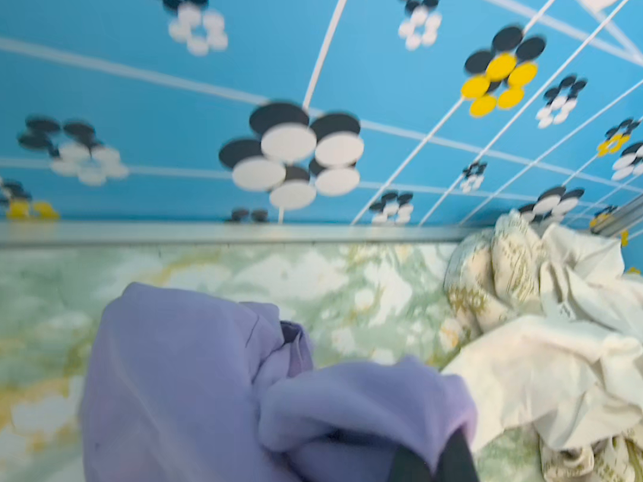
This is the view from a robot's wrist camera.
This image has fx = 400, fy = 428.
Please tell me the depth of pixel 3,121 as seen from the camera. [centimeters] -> 38.1 cm
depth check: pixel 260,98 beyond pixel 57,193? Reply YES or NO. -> NO
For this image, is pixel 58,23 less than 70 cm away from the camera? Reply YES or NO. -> YES
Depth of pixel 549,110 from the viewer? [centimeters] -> 44.2 cm
